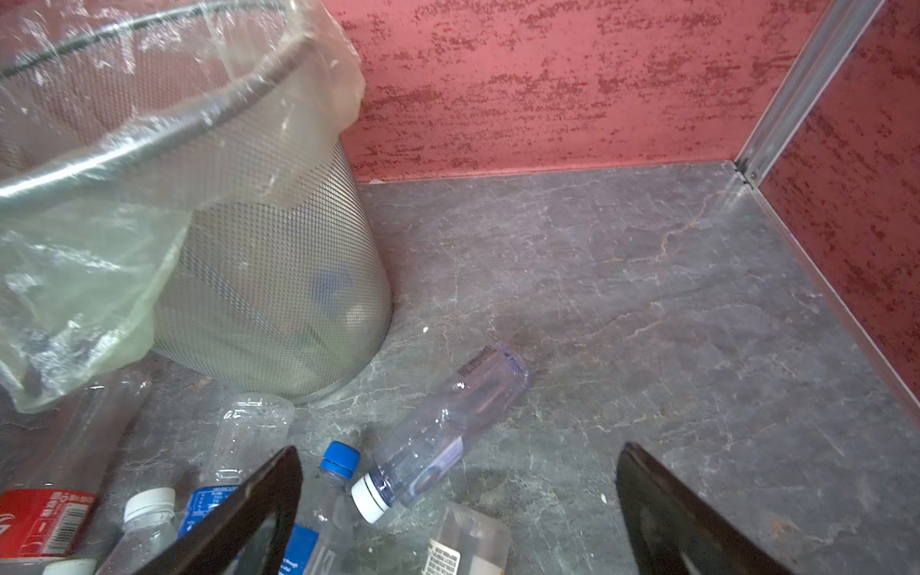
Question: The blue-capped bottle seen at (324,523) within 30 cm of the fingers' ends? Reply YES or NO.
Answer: YES

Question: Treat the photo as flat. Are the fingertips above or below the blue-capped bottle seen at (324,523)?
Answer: above

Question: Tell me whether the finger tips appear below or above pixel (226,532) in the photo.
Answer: above

